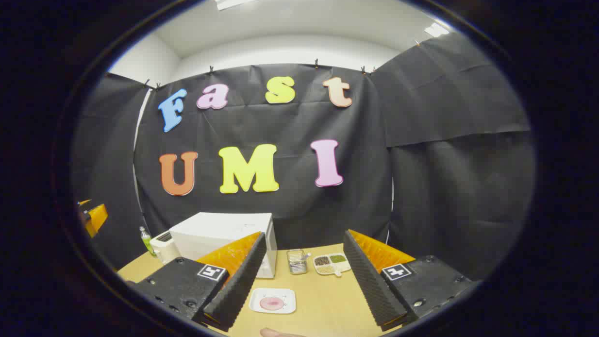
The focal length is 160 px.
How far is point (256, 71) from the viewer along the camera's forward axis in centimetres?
86.9

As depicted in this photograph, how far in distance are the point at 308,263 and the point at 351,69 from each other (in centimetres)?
151.2

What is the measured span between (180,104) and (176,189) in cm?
66.5

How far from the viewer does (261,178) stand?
0.842 meters

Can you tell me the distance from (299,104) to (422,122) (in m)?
0.746

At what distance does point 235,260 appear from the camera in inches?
3.36

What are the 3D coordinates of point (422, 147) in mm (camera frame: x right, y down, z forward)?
(669, -134, 655)

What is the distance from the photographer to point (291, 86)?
905 millimetres

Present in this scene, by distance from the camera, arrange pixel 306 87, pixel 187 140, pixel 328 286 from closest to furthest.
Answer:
pixel 328 286
pixel 187 140
pixel 306 87

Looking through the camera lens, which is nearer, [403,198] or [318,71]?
[403,198]

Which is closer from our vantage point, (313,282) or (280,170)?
(313,282)

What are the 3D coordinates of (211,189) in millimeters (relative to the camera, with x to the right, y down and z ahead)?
(-505, 132, 796)

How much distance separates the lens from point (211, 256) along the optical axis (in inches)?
3.31

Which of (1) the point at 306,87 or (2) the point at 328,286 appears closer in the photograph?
(2) the point at 328,286

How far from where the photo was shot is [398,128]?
81.7cm

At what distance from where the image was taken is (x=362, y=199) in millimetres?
907

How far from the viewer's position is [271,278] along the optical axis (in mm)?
469

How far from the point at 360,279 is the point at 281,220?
799 millimetres

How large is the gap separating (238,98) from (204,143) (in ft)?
1.244

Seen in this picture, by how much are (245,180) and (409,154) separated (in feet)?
3.162

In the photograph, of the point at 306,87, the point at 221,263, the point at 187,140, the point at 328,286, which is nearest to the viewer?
the point at 221,263

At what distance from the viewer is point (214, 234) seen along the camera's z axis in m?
0.461

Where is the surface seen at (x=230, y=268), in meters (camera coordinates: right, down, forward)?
(-0.045, 0.072, 0.073)
